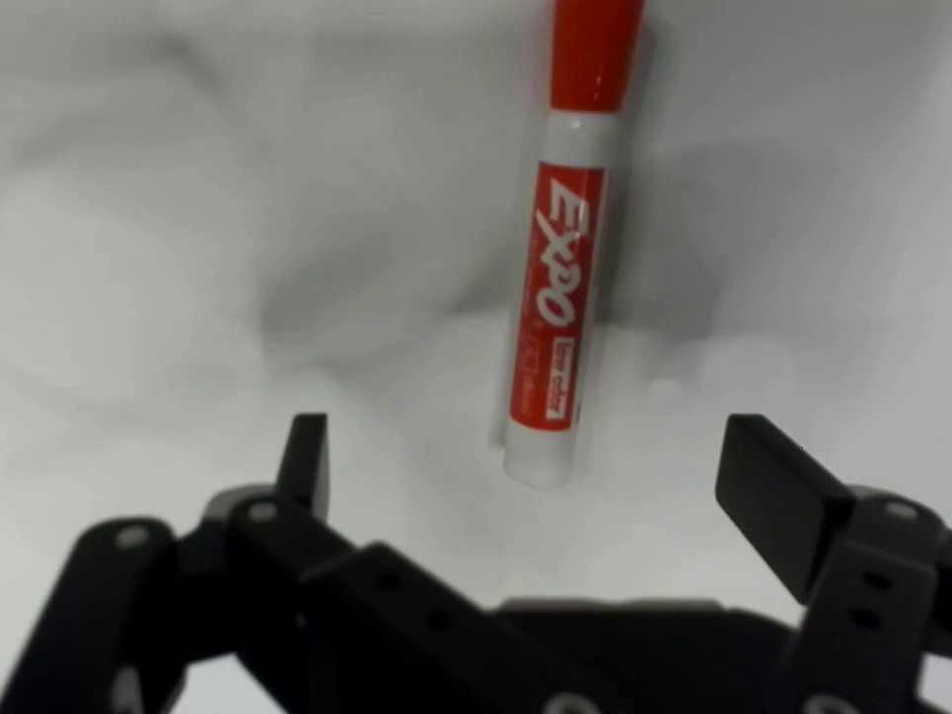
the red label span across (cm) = 1.5
